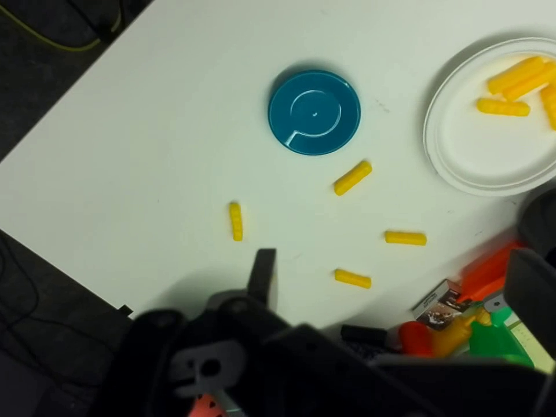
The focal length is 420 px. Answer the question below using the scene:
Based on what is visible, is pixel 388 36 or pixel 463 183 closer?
pixel 388 36

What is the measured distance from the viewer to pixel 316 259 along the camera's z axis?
0.580 meters

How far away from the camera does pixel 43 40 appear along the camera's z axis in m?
1.279

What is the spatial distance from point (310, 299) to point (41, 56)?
1165 millimetres

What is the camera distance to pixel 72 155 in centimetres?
52.3

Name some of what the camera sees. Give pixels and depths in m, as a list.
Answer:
- plate (491, 145): 0.463 m

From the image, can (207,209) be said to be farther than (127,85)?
Yes

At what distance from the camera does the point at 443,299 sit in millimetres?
577

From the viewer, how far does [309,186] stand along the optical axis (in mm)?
517

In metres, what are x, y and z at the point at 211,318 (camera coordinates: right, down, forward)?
(-0.018, 0.030, 0.117)

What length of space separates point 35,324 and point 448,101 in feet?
7.068

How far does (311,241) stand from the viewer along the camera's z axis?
56.3cm

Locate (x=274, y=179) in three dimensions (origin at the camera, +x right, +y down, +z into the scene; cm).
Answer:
(-0.4, -3.5, 51.5)

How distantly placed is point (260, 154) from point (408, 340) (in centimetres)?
34.9

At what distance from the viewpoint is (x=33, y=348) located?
2137 millimetres

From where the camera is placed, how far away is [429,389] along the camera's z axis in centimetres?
8.5

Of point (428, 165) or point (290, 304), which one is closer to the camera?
point (428, 165)

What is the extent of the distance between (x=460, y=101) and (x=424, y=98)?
3.7cm
